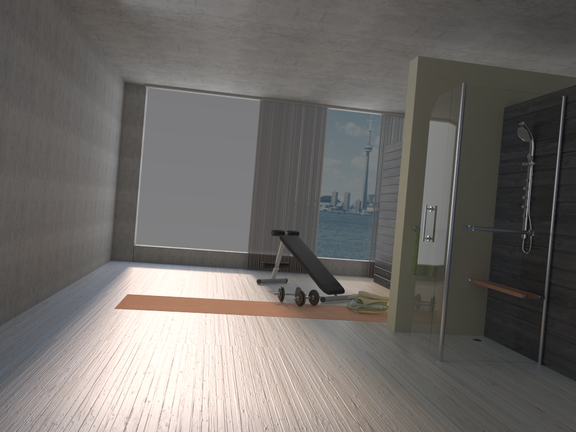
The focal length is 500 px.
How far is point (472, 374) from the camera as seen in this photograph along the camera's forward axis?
346 centimetres

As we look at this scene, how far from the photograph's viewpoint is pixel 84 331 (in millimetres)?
3734

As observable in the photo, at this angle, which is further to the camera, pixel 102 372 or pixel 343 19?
pixel 343 19

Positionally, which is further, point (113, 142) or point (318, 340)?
point (113, 142)

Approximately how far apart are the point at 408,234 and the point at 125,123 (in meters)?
5.10

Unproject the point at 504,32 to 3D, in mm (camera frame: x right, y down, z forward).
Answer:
(1927, -1636, 4444)

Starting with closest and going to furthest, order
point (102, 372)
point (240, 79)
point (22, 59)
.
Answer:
point (102, 372) → point (22, 59) → point (240, 79)

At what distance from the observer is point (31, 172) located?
13.3 ft

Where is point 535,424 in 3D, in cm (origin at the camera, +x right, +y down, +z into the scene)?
(132, 112, 267)

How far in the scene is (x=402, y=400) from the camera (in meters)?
2.85

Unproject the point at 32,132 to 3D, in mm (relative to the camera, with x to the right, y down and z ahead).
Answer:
(-2055, -671, 4009)

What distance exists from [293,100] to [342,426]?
6255 mm

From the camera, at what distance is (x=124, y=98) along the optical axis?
7.73m

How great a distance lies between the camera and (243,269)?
26.3 ft

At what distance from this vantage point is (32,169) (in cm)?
407

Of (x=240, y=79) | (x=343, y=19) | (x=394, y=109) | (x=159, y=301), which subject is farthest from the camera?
(x=394, y=109)

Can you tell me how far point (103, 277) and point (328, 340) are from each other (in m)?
3.41

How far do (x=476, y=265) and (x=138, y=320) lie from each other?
109 inches

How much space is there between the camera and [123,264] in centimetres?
745

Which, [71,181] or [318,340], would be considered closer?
[318,340]

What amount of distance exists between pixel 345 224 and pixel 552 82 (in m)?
33.4

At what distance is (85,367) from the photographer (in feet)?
9.75

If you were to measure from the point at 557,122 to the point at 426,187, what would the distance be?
1.08 meters
